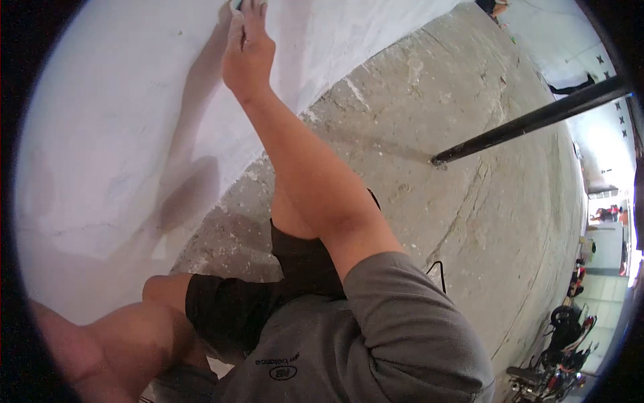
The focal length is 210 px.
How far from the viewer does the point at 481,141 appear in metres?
0.558

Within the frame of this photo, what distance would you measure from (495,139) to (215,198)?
977 millimetres

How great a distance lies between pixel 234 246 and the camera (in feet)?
2.241

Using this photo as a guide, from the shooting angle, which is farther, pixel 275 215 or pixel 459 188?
pixel 459 188

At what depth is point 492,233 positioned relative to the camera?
0.930 meters

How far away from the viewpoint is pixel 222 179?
0.593 metres

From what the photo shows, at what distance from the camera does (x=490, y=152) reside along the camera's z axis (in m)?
1.003

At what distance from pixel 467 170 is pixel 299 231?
3.319 feet

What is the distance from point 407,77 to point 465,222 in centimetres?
82.7

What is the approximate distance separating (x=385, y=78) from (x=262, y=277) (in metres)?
1.054

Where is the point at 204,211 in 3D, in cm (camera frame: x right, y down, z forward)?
(-44.9, 2.6, 62.9)

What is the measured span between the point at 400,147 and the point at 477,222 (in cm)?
60.7

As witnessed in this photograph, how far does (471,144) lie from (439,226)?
0.404 metres

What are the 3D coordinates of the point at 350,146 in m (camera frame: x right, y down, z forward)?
(0.072, -0.234, 0.811)

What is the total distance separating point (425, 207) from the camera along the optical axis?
2.790 ft

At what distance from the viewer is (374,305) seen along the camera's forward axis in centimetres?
18.1

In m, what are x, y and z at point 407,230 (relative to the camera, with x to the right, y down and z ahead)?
(0.312, 0.110, 0.826)

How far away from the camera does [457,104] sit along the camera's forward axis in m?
0.975

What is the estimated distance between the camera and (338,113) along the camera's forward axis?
817 mm
